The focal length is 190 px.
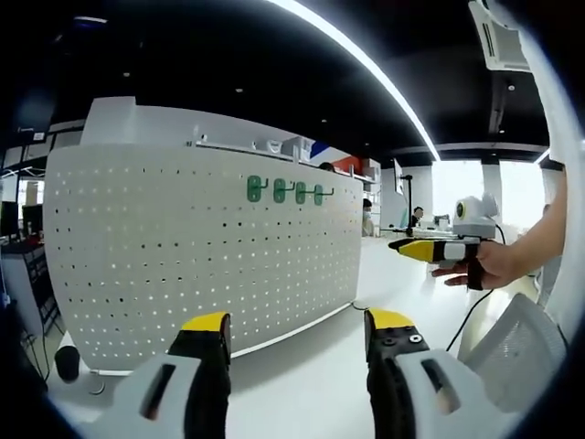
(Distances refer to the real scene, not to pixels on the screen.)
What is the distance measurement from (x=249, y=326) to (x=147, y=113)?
118.55 inches

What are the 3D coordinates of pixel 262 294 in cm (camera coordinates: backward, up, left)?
(-33.7, -13.1, 6.0)

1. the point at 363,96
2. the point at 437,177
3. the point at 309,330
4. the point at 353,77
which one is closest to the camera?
the point at 309,330

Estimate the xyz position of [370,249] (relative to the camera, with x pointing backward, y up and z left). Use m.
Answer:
(-1.411, -0.202, -0.581)

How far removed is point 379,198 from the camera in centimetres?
474.5

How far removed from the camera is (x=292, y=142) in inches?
118.38

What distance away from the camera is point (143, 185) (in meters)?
0.198

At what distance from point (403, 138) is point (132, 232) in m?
4.855

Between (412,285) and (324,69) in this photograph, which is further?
(324,69)

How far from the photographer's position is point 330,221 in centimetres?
44.5

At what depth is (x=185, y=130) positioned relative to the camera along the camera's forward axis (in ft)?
7.160

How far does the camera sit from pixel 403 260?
1039 millimetres

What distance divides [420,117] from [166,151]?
404.4cm

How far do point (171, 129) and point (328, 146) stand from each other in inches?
131.98

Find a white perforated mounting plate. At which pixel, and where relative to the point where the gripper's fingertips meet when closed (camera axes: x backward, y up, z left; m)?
(183,264), offset (-0.119, -0.010, 0.161)

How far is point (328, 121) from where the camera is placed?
3156 millimetres

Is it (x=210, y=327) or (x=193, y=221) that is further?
(x=193, y=221)

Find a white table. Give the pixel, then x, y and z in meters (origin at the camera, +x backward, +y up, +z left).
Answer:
(301, 385), at (-0.235, -0.267, -0.009)

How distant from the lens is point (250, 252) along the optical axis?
317mm
